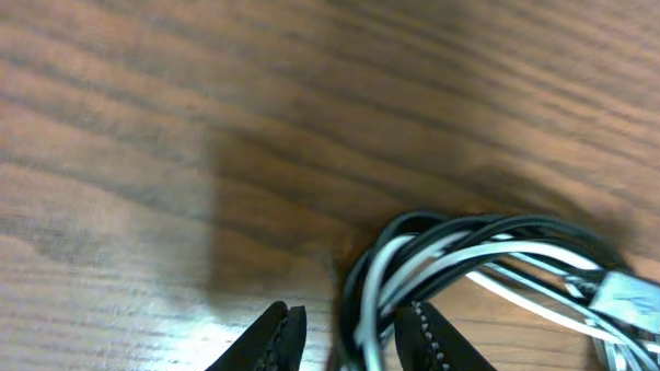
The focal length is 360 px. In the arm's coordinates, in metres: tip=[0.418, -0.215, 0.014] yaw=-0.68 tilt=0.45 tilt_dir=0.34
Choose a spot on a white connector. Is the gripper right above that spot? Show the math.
White connector: at (640, 303)
Where the gripper would land: (336, 300)
Gap right in the image ≈ 0.093 m
Gap up in the image ≈ -0.001 m
Image right, in the arm's axes = (cos(yaw), sin(yaw)) = (cos(-0.68), sin(-0.68)) = (0.778, -0.629)
Image up, in the arm's axes = (-sin(yaw), cos(yaw)) = (0.629, 0.778)
Move = gap right · image right + gap up · image up = 0.093 · (0.778, -0.629) + (-0.001) · (0.629, 0.778) = (0.072, -0.059) m
New position = tip + move = (0.418, -0.215) + (0.072, -0.059) = (0.490, -0.274) m
Distance to move = √(0.072² + (-0.059)²) = 0.093 m
Lined up (within 0.02 m)? 0.093 ≥ 0.02, so no
